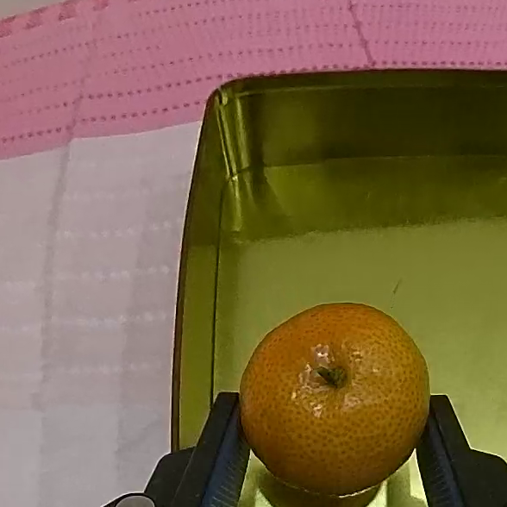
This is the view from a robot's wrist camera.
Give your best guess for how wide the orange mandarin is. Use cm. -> Around 4.1 centimetres
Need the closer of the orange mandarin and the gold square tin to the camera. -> The orange mandarin
